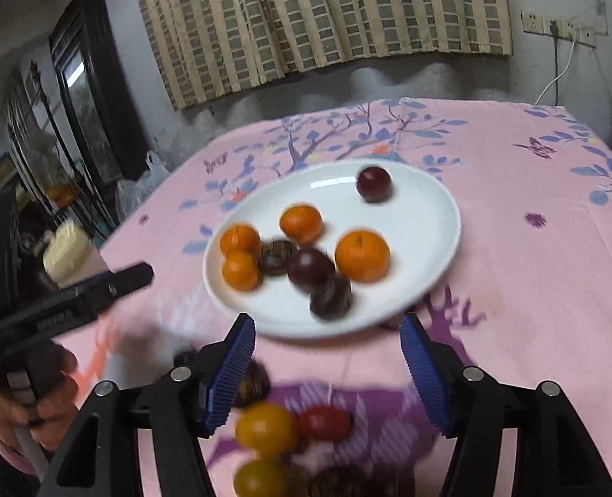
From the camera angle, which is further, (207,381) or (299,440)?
(299,440)

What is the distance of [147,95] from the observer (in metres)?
1.233

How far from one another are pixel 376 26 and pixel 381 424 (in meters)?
0.998

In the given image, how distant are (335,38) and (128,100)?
4.021 ft

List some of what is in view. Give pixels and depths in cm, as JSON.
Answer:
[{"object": "white oval ceramic plate", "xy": [419, 209], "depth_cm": 27.7}, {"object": "yellow-orange round fruit", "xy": [266, 430], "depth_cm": 14.4}, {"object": "small red fruit", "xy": [325, 423], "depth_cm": 14.5}]

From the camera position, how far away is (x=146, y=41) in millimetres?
993

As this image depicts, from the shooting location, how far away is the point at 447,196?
0.813 feet

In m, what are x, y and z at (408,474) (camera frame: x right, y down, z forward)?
(0.058, 0.137, 0.122)

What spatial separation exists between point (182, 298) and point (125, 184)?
1.155 meters

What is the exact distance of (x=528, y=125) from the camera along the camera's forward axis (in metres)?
0.363

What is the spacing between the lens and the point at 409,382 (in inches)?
6.58

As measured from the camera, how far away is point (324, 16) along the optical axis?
27.31 inches

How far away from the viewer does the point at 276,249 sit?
0.268 m

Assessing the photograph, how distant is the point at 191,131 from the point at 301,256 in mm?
1246

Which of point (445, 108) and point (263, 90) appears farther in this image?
point (263, 90)

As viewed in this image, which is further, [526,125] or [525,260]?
[526,125]

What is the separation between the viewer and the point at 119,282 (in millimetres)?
156

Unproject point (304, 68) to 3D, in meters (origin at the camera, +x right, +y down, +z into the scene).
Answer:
(-0.015, -0.592, 0.803)
